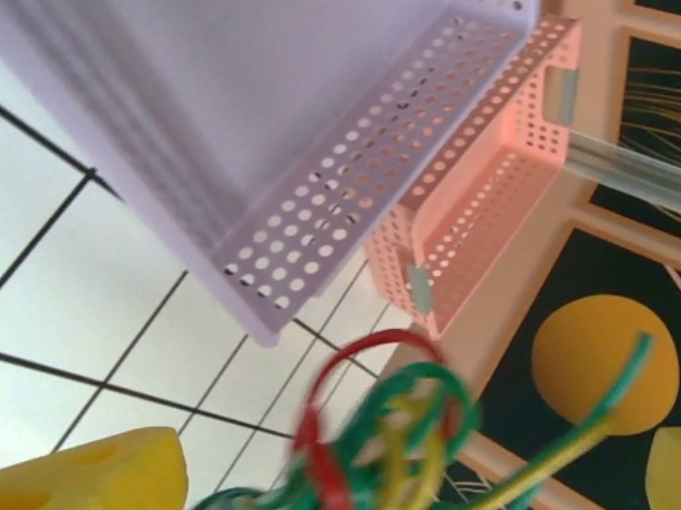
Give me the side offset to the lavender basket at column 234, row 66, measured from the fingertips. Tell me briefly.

Should be 0.104 meters to the left.

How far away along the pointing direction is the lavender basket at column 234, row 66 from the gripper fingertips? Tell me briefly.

0.277 meters or so.

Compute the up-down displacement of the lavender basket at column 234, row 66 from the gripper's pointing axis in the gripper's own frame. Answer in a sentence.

Move 0.016 meters up.

